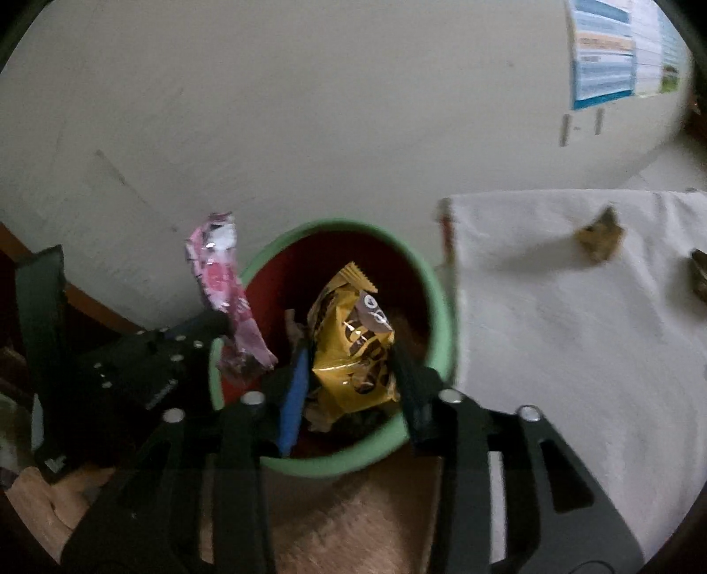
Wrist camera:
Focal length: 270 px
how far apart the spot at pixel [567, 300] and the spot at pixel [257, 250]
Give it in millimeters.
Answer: Roughly 428 mm in a straight line.
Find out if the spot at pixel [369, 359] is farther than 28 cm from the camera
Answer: No.
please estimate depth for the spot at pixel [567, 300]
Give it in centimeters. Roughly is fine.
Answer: About 18 cm from the camera.
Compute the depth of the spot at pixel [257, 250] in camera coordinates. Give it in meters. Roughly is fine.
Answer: Roughly 0.43 m from the viewpoint.
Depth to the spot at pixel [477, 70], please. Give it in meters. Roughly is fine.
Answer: 0.28 m.
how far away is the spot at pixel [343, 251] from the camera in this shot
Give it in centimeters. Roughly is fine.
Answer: The camera is 29 cm from the spot at pixel [343, 251].
